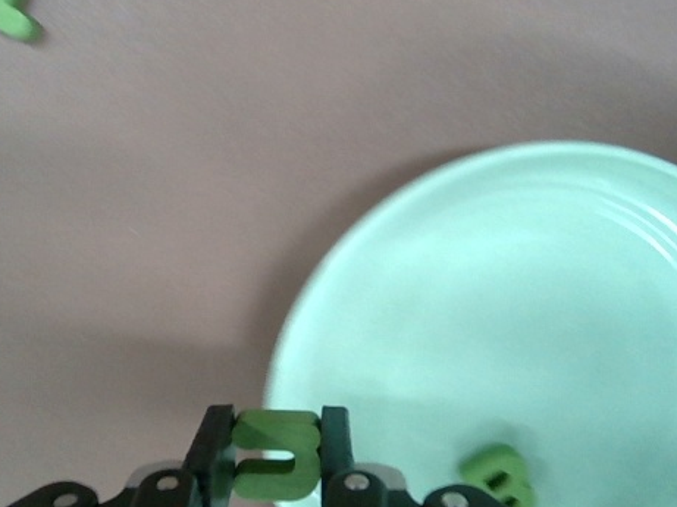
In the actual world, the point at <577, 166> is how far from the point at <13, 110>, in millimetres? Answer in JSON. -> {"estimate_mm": 196}
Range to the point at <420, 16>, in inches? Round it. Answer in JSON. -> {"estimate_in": 8}
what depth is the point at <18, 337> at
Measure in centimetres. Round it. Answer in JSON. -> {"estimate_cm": 21}
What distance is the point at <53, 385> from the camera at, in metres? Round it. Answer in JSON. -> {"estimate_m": 0.21}
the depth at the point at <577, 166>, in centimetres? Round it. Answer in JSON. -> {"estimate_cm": 20}
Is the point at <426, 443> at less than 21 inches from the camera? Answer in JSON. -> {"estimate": true}
